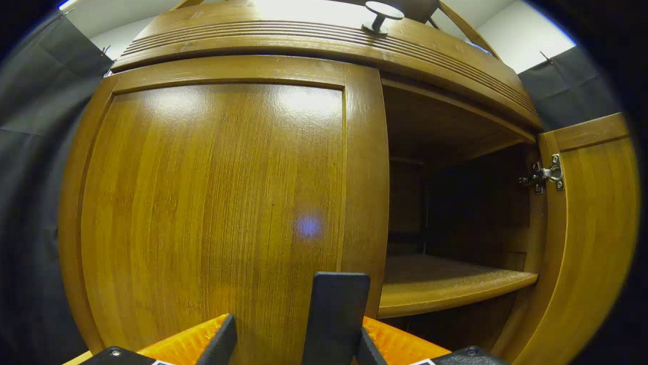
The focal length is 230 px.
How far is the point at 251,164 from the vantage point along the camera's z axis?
140mm

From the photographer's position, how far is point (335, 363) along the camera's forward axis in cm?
10.1

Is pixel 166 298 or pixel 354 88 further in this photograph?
pixel 354 88

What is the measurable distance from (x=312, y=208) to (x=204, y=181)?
0.236 ft

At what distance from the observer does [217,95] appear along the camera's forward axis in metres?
0.14

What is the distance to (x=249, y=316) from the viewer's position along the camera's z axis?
0.12 m

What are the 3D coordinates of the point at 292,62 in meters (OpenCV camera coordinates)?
(-0.021, -0.107, 0.156)

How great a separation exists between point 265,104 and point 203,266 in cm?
13.1

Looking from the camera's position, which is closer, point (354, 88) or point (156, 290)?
point (156, 290)

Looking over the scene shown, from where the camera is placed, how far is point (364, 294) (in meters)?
0.12

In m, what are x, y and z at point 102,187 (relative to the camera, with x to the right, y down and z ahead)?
(-0.168, -0.002, 0.116)

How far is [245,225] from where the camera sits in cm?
13.3

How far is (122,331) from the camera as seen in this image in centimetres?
9.4

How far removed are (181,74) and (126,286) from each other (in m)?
0.19

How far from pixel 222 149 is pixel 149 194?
63 millimetres

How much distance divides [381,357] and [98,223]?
21.7 cm

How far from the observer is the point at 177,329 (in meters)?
0.11

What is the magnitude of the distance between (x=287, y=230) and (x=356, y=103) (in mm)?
112

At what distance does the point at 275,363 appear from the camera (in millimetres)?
117

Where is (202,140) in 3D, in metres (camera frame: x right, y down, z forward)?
(-0.080, -0.034, 0.136)
